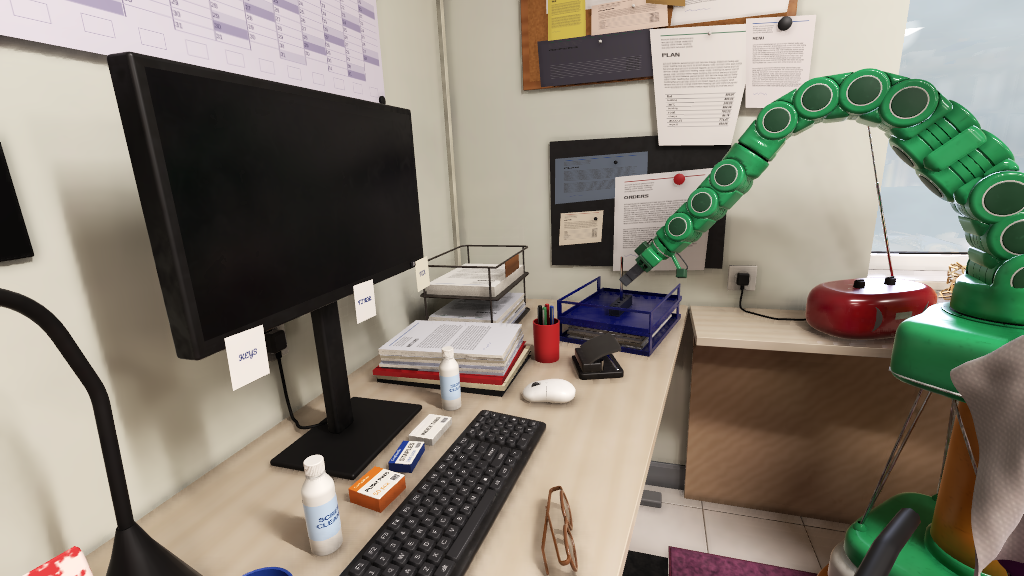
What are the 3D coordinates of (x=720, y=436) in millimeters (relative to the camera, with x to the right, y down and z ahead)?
(727, 518, 1628)

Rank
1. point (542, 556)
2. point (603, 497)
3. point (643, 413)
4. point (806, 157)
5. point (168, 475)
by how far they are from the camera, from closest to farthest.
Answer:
point (542, 556) → point (603, 497) → point (168, 475) → point (643, 413) → point (806, 157)

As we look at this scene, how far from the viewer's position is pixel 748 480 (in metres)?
1.638

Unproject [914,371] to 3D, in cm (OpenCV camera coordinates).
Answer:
(82.5, 17.1, 95.7)

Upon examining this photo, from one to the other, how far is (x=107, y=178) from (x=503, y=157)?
1.191 meters

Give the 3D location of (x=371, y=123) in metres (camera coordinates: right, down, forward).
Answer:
(-0.258, -0.302, 0.857)

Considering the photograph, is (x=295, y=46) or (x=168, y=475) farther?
(x=295, y=46)

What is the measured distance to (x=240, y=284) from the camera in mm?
598

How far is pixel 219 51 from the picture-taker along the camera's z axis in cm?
78.2

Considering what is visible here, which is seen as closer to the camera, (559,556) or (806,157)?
(559,556)

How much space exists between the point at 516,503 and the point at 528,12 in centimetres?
145.8

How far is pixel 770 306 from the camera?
1530 millimetres

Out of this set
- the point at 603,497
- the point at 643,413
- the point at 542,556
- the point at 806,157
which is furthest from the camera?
the point at 806,157

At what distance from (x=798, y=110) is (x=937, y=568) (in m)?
1.068

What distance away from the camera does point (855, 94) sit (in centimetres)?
96.4

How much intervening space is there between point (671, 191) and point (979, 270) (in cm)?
76.2

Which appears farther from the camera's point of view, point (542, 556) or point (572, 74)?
point (572, 74)

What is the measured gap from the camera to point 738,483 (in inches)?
65.02

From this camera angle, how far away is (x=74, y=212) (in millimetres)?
609

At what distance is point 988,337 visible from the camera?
866 mm

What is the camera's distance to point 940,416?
4.635 ft

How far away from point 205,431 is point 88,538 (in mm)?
196

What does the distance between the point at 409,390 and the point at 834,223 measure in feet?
4.383
